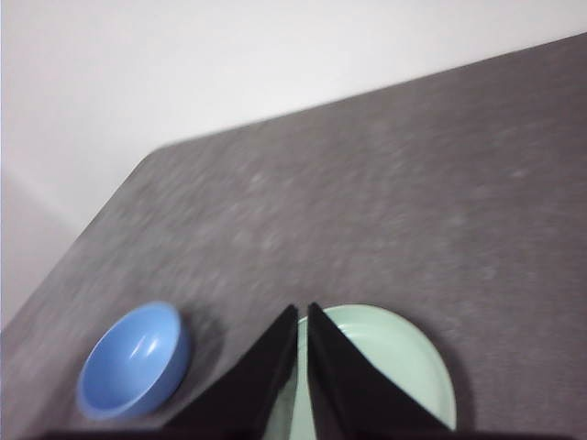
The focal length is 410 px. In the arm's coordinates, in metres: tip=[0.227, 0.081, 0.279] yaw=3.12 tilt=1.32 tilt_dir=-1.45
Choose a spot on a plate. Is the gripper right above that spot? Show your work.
Plate: pixel (390, 341)
Spot straight below the gripper: below the picture
Error right in the picture: about -0.032 m
Error up in the picture: about 0.150 m
Picture right, in the arm's axes = (cos(yaw), sin(yaw)) = (cos(3.12), sin(3.12)) = (-1.000, 0.022)
Picture up, in the arm's axes = (-sin(yaw), cos(yaw)) = (-0.022, -1.000)
Move = error right * picture right + error up * picture up = -0.032 * (-1.000, 0.022) + 0.150 * (-0.022, -1.000) = (0.029, -0.151) m
Target = tip + move = (0.227, 0.081) + (0.029, -0.151) = (0.256, -0.070) m
Distance to move = sqrt(0.029^2 + (-0.151)^2) = 0.154 m
Lined up (within 0.02 m)? 0.154 >= 0.02, so no
